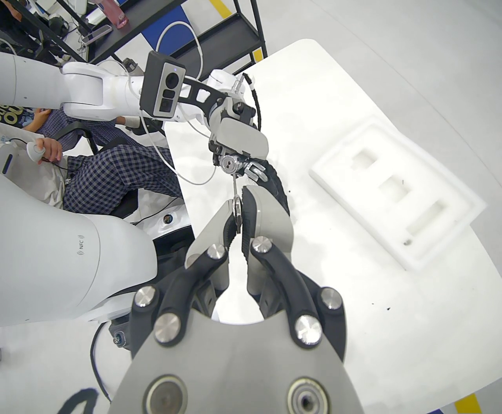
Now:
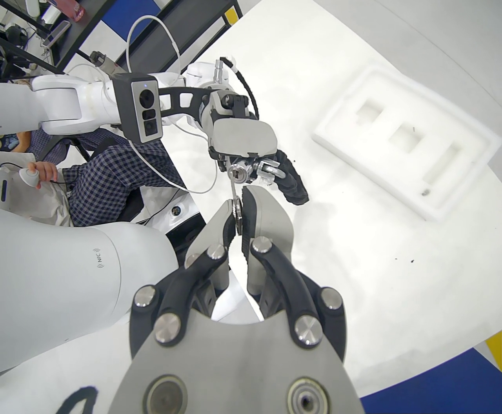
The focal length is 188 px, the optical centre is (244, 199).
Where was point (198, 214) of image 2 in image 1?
[189, 226]
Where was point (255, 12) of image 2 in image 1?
[279, 55]
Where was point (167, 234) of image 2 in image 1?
[154, 240]
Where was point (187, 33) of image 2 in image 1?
[215, 62]
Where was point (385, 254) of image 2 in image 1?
[363, 297]
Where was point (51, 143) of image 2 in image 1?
[65, 130]
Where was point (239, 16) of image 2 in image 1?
[264, 56]
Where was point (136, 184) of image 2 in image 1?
[135, 185]
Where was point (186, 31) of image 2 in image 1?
[214, 60]
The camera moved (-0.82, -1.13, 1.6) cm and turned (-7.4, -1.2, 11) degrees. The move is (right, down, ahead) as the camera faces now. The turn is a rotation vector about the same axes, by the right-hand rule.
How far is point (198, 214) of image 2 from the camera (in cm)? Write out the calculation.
Match in image 1: (189, 226)
Lens distortion: small
Without the rotation = (189, 226) rotated by (7.4, 1.2, -11) degrees = (198, 211)
Shift in y = 211 - 214 = -3 px, too small to triangulate
Depth: about 85.3 cm
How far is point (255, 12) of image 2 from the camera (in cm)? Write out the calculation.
Match in image 1: (279, 55)
Lens distortion: too large to triangulate
Depth: about 52.8 cm
